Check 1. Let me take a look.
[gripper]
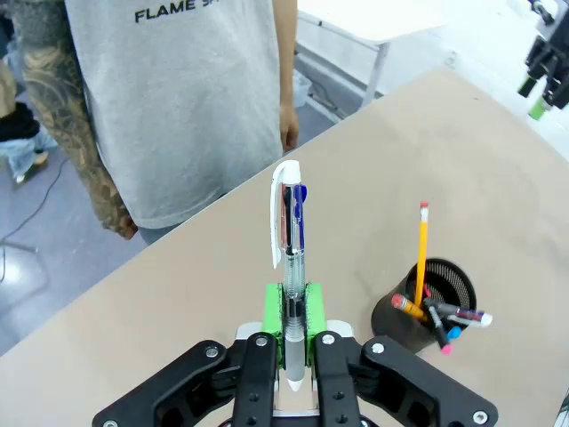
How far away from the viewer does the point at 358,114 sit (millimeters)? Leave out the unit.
556
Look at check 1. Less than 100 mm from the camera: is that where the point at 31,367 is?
no
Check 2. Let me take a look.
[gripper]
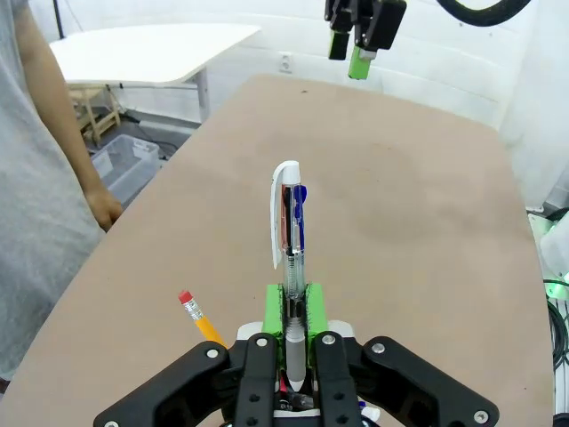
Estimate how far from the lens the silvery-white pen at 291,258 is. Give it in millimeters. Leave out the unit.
130
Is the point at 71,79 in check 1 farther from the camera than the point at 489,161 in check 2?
no
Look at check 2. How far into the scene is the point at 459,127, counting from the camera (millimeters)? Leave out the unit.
591
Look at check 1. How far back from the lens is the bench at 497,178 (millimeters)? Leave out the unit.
504
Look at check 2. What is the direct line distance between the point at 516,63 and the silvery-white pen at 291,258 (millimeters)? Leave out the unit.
1659
